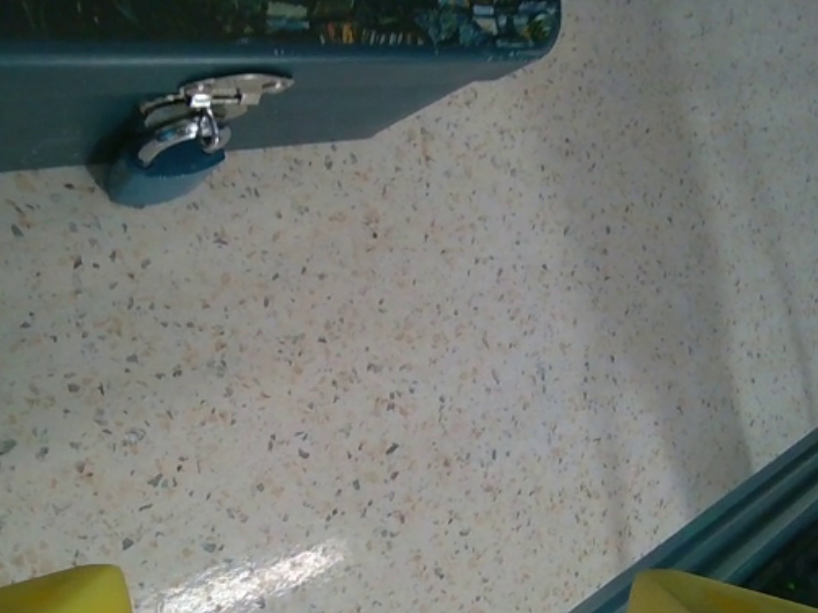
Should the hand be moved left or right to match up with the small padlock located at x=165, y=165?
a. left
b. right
a
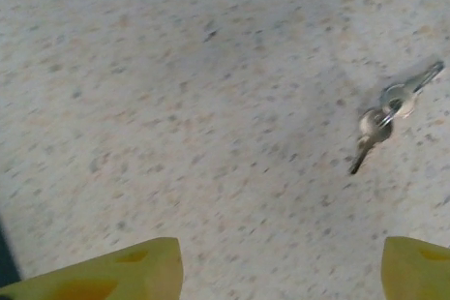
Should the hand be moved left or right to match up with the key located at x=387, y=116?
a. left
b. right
b
